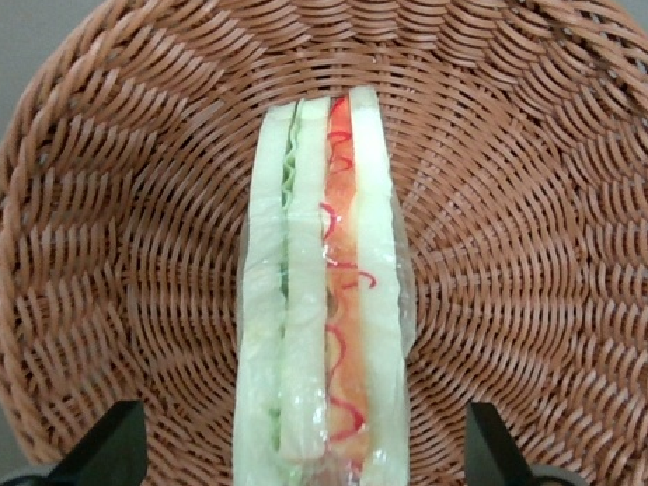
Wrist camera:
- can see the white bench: no
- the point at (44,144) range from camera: 0.205 metres
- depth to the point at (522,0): 0.189 metres
